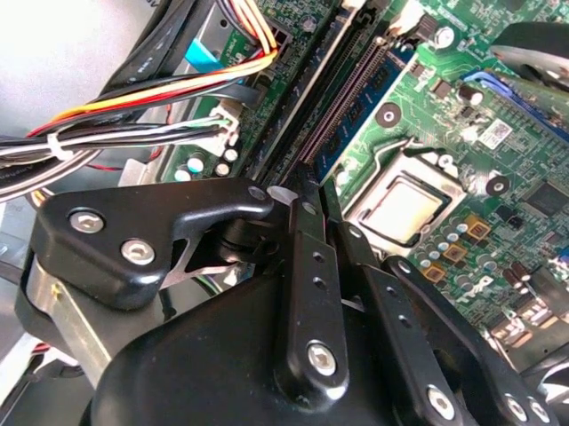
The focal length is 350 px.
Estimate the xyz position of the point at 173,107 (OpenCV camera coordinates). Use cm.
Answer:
(-5.4, -5.1, 17.3)

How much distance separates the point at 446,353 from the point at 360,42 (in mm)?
120

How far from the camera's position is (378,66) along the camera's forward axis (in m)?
0.149

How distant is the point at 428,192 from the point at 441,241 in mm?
35

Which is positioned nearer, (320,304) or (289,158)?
(320,304)

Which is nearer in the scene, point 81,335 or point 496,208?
point 81,335

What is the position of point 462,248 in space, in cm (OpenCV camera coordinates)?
(10.3, 2.2, 20.1)

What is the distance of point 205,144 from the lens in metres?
0.148

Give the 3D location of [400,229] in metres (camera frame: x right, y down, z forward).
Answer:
(0.065, 0.011, 0.196)

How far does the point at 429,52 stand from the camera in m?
0.153

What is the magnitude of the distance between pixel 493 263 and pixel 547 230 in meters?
0.034

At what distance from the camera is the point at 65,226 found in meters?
0.067

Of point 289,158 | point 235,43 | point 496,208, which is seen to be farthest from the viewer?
point 496,208

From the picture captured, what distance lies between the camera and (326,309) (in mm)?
76

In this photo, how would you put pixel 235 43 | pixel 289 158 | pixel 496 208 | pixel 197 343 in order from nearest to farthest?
pixel 197 343
pixel 235 43
pixel 289 158
pixel 496 208

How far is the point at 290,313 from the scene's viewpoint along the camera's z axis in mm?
71

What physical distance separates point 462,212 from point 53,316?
0.192 metres

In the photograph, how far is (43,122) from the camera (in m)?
0.184

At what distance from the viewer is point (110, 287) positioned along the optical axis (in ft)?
0.217

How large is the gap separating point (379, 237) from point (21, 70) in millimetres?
203

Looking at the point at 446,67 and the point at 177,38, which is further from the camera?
the point at 446,67

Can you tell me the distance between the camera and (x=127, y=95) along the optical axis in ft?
0.364
